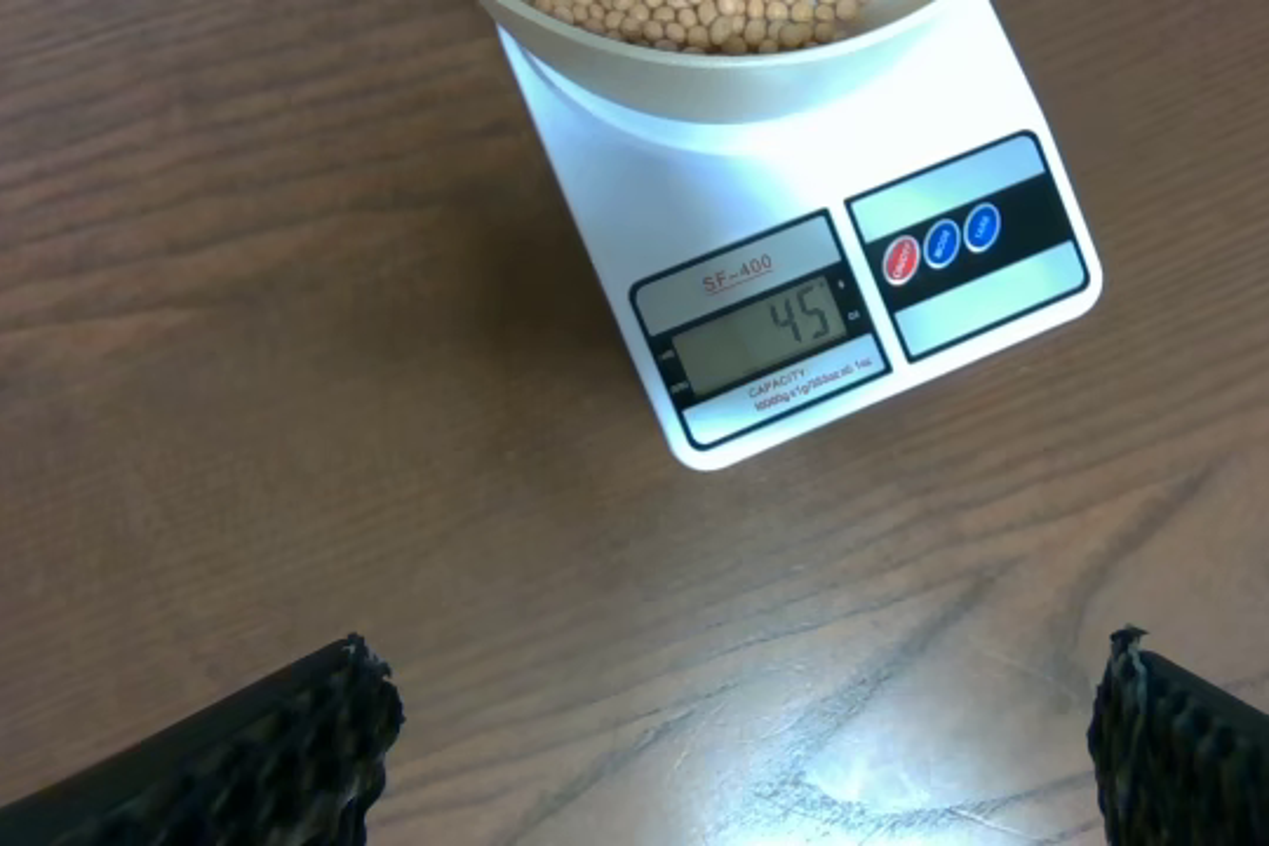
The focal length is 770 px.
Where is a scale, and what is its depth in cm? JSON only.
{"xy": [840, 245], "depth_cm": 23.7}
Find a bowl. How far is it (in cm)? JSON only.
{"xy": [682, 85], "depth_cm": 16.6}
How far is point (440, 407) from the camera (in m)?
0.245
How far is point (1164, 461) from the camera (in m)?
0.256
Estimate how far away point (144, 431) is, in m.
0.239
